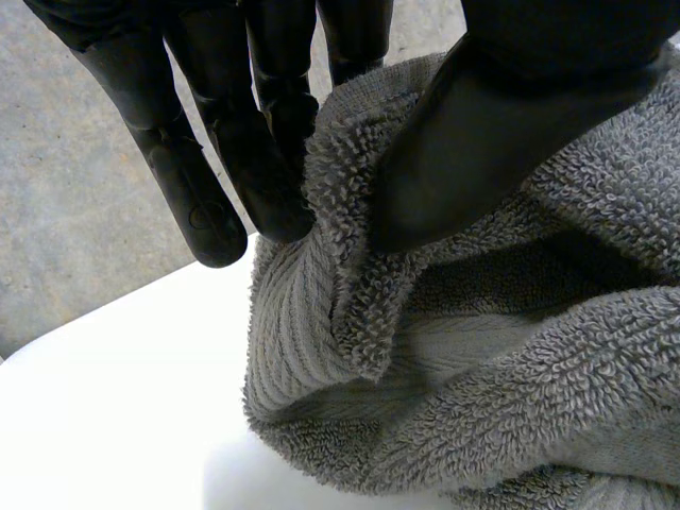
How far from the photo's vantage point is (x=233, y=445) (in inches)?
12.11

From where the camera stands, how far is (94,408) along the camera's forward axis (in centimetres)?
38.5

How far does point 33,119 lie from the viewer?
0.51 m

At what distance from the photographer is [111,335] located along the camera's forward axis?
496 mm

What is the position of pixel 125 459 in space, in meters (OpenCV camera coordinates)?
(-0.167, 0.156, 0.321)

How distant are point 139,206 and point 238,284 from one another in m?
0.19

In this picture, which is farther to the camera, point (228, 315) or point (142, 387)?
point (228, 315)

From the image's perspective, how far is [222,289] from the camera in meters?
0.51

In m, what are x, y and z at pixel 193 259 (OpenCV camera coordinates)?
(-0.216, 0.002, 0.613)

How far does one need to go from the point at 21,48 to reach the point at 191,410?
1.544 ft

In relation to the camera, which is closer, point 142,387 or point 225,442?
point 225,442

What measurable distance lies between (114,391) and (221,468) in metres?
0.17

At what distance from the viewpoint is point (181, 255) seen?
1.990 ft

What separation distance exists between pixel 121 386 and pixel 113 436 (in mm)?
66

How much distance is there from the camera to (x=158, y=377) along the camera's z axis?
1.306 ft

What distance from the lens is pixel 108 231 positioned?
0.56 metres
